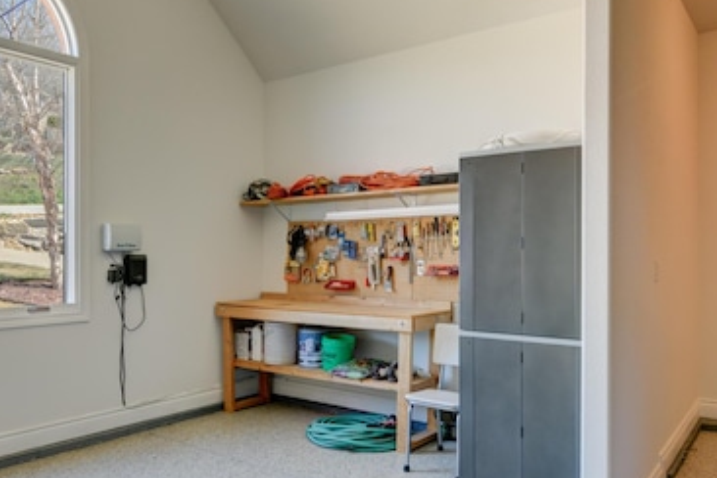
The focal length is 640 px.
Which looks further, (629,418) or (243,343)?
(243,343)

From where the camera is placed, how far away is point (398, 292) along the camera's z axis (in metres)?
4.69

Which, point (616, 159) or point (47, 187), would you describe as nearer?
point (616, 159)

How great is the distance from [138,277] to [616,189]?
312cm

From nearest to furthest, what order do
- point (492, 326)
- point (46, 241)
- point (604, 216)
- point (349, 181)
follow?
point (604, 216), point (492, 326), point (46, 241), point (349, 181)

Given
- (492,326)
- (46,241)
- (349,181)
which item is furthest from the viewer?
(349,181)

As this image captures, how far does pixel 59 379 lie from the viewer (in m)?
3.92

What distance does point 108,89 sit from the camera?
4.25 metres

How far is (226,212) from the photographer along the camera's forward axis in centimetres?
514

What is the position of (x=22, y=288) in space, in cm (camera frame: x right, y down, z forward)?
(-208, 31, 385)

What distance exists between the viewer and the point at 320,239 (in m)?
5.11

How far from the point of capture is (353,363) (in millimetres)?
4525

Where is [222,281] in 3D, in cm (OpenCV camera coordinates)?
(-110, 34, 507)

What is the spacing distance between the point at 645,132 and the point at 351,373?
2375 mm

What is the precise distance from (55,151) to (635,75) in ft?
11.1

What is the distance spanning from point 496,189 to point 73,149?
2.71 meters

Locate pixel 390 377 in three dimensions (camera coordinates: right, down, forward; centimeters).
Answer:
(21, 93, 425)

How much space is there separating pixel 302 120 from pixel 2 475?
335 centimetres

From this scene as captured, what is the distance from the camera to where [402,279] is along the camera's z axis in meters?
4.68

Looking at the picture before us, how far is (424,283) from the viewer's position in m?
4.59

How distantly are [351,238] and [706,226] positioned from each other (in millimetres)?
2501

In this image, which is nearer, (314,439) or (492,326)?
(492,326)

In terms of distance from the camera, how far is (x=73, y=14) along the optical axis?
4.07 meters
